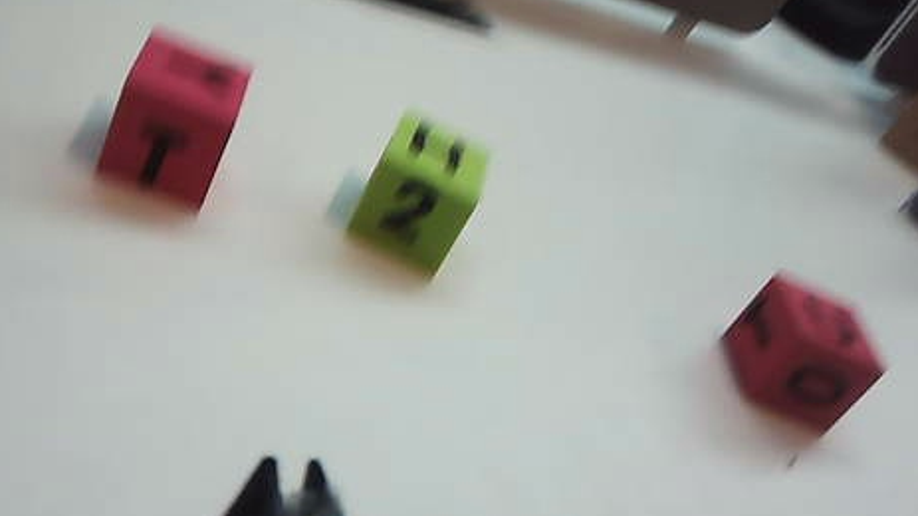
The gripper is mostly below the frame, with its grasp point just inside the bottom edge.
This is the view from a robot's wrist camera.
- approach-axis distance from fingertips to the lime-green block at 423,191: 295 mm
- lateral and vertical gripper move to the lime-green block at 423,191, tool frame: 29 mm right, 150 mm down
